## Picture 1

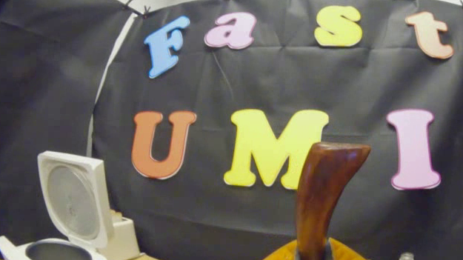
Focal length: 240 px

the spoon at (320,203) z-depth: 102 mm
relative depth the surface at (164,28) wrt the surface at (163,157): 187 mm
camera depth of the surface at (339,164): 101 mm
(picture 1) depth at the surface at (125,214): 913 mm
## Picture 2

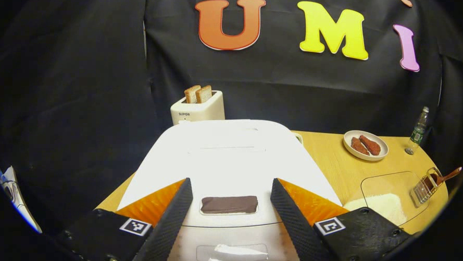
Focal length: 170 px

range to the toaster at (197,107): 474 mm
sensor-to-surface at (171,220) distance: 95 mm
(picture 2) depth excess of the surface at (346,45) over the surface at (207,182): 344 mm
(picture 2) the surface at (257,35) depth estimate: 594 mm
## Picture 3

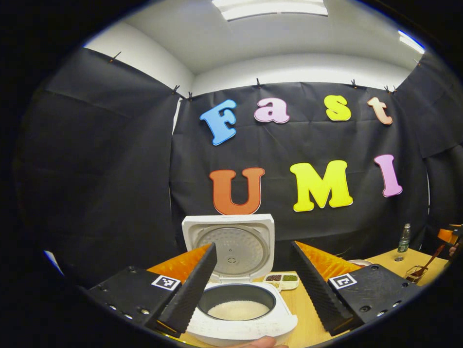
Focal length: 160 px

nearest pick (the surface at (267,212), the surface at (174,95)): the surface at (267,212)
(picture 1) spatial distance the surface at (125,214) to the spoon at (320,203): 1031 mm
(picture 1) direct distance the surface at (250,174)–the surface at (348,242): 416 mm
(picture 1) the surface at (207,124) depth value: 912 mm
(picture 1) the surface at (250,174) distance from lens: 801 mm
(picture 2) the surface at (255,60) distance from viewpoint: 652 mm
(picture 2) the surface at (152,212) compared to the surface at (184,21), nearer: the surface at (152,212)
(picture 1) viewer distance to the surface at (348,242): 595 mm
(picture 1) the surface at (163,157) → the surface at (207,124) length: 236 mm
